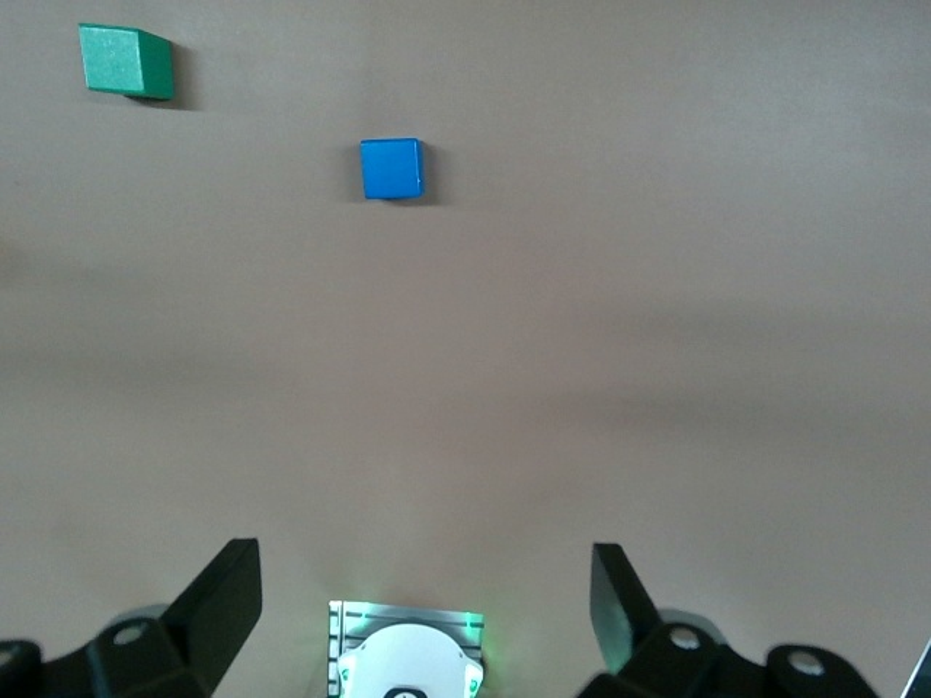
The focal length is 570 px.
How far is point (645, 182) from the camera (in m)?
0.539
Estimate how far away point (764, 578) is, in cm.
68.6
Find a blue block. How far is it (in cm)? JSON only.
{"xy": [393, 160], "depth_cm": 49.0}
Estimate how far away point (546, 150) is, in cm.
53.0
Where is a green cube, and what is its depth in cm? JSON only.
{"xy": [127, 61], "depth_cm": 46.3}
